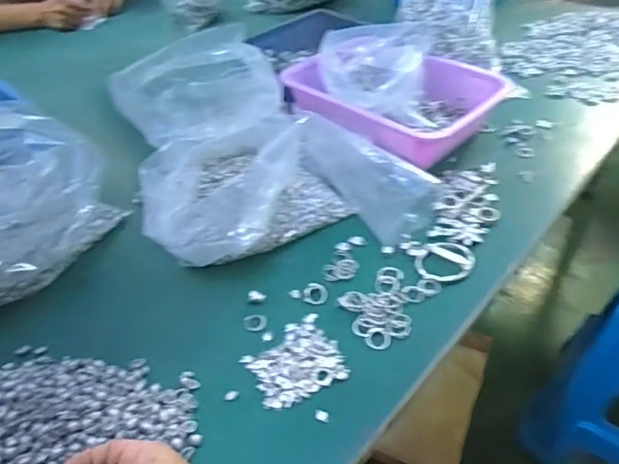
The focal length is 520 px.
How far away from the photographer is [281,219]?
0.623 meters

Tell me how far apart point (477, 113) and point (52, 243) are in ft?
1.854

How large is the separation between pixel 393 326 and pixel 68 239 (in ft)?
1.267

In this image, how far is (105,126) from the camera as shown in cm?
104.7

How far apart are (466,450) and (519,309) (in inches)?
18.29

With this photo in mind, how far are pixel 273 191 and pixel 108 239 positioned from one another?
25.9cm

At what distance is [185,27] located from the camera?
3.679 feet

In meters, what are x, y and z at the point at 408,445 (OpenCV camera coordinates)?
(0.205, 0.443, 1.083)

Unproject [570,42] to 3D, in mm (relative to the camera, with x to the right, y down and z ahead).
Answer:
(514, -373, 1027)

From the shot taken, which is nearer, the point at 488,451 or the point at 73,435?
the point at 73,435

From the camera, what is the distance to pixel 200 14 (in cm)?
113.1

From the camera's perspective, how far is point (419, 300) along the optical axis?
56.4 centimetres

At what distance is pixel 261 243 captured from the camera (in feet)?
2.000

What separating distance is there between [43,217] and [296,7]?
81.3 cm

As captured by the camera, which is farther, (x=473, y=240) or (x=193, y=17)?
(x=193, y=17)

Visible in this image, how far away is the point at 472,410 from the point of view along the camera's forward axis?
1.208 metres

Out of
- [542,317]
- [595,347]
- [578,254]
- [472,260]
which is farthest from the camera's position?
[578,254]

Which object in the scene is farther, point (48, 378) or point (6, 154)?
point (6, 154)

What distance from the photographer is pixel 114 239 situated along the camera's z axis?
694mm

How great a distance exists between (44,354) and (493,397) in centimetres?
102.2

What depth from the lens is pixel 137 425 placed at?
461mm

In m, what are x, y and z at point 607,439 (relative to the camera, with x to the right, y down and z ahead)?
(0.572, 0.398, 1.001)

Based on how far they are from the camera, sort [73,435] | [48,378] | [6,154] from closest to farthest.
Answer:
[73,435], [48,378], [6,154]
